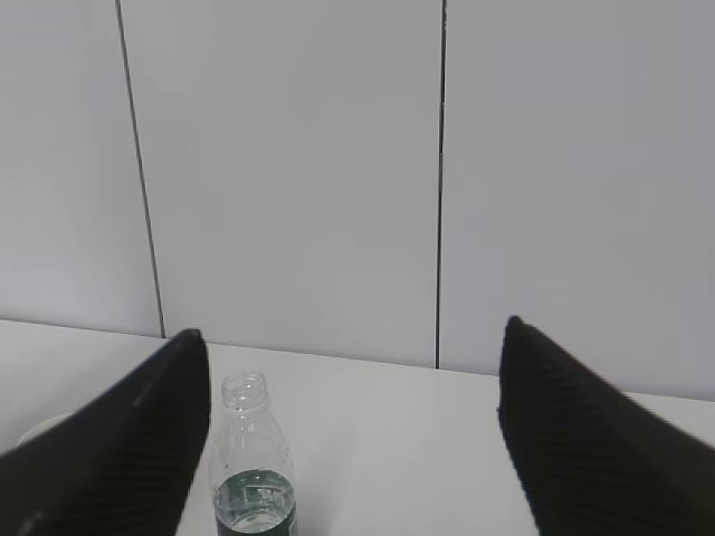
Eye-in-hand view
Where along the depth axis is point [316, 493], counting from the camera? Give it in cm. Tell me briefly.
51.2 centimeters from the camera.

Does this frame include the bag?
no

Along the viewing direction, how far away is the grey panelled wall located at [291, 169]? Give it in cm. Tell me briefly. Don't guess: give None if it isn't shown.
Close to 68.6 centimeters.

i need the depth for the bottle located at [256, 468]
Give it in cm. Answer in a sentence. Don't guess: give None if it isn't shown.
It's about 37.3 centimeters away.

